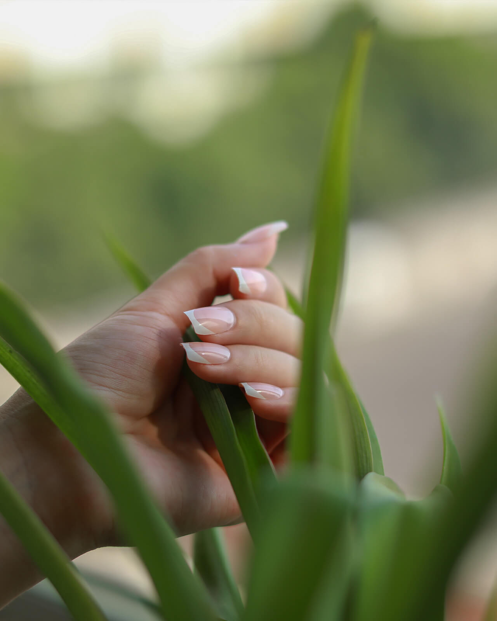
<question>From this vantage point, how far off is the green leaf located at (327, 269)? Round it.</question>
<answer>~9in</answer>
